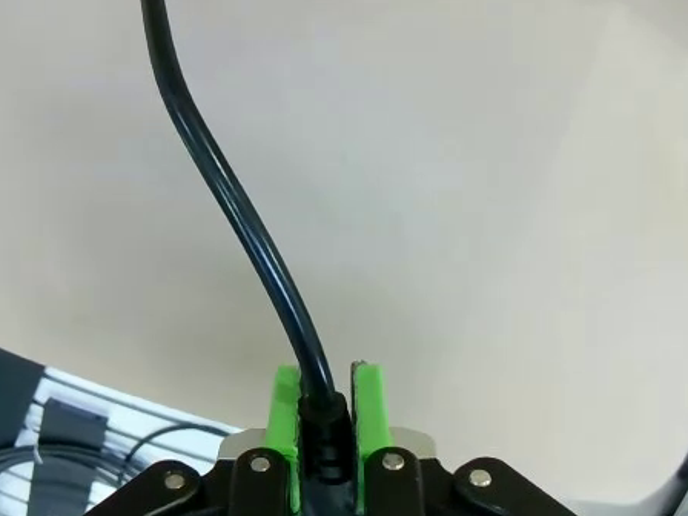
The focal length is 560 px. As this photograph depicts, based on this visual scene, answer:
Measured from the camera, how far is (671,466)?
41.2 cm

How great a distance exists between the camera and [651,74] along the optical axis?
1.126ft

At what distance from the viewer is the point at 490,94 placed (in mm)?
323

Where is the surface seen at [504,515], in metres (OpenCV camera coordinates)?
(0.029, 0.046, 0.090)

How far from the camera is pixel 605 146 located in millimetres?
344

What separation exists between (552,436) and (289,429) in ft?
1.043

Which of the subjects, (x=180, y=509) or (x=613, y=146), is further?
(x=613, y=146)

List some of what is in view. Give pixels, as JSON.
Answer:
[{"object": "cable", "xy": [200, 146]}]

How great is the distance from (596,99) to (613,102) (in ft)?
0.049

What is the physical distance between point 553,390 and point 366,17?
275 millimetres

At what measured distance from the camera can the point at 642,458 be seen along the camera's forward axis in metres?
0.401

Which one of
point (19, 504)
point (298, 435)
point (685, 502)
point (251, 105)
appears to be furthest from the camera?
point (685, 502)

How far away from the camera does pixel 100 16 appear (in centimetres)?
27.2

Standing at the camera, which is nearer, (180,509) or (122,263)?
(180,509)

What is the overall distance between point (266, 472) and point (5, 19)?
0.984ft

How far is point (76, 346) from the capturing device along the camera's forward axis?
0.301 m

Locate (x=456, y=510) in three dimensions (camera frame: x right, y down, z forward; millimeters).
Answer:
(22, 48, 98)

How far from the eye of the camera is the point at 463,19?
0.311 m
